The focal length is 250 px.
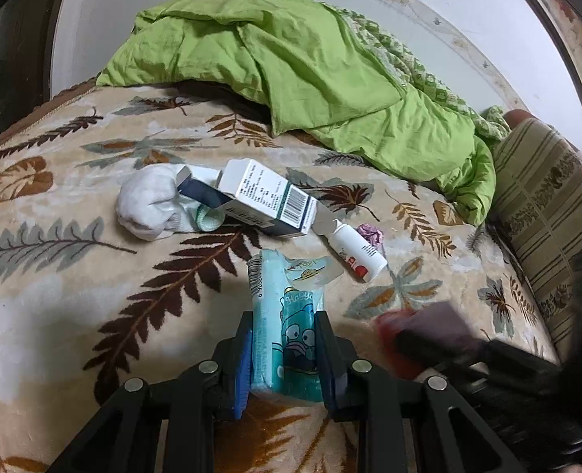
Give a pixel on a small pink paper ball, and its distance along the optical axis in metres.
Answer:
(371, 233), 0.271 metres

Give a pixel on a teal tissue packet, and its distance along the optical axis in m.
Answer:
[286, 308], 0.110 m

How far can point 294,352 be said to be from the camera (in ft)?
0.324

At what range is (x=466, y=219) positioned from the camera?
21.87 inches

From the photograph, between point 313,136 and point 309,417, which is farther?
point 313,136

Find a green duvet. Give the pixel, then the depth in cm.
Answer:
[307, 72], 38.5 cm

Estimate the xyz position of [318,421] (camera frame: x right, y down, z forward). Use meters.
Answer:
(0.018, 0.114, 0.125)

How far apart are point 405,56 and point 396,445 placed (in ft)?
2.769

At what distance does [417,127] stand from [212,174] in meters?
0.555

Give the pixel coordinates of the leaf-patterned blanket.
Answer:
(62, 268)

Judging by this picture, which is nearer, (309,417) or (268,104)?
(309,417)

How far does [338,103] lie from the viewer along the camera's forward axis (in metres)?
0.423

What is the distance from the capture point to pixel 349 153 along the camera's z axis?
0.508 metres

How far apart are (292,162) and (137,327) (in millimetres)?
309

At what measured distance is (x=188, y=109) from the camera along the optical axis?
1.242ft

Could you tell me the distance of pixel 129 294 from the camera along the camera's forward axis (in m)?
0.140

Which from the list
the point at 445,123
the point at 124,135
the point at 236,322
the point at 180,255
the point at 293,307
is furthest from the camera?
the point at 445,123

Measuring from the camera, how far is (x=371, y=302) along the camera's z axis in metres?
0.225

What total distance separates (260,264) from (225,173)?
8.5 cm

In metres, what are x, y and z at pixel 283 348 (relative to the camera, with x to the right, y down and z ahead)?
(-0.003, 0.047, 0.098)

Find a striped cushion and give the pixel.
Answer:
[547, 211]

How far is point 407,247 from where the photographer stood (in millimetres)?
322

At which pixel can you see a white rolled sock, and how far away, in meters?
(148, 206), 0.149 meters
